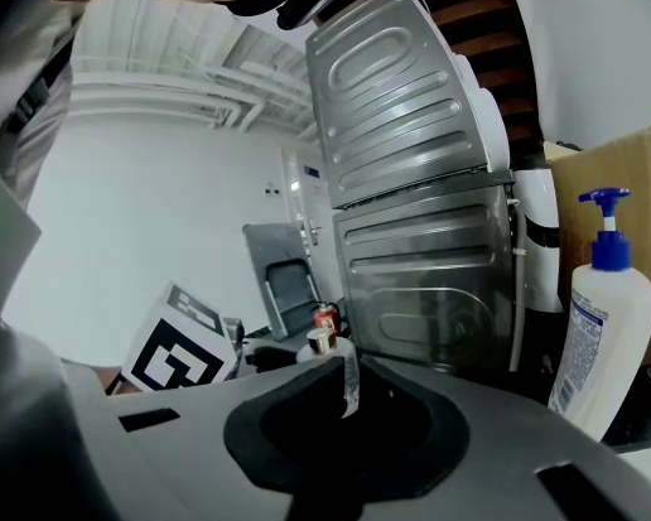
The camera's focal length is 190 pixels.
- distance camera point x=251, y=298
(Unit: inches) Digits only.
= 69.6
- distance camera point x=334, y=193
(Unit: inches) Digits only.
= 23.6
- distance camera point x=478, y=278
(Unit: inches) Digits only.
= 13.9
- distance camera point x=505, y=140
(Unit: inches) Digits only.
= 11.3
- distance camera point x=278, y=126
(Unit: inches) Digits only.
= 84.4
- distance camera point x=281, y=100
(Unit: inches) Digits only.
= 67.0
